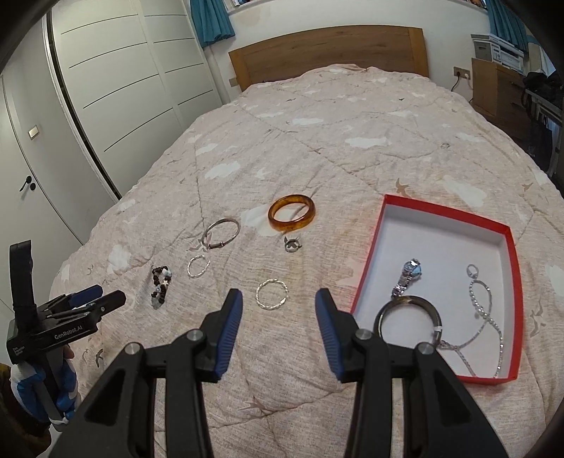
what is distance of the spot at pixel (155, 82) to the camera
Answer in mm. approximately 992 mm
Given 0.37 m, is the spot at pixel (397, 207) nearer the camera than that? yes
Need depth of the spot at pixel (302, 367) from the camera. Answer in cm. approximately 18.1 cm
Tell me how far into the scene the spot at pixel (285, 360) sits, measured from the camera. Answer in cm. approximately 19.1 cm
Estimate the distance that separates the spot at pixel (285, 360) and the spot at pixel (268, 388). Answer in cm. approximately 3.5 cm
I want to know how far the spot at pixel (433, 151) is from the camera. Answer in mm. approximately 387 mm
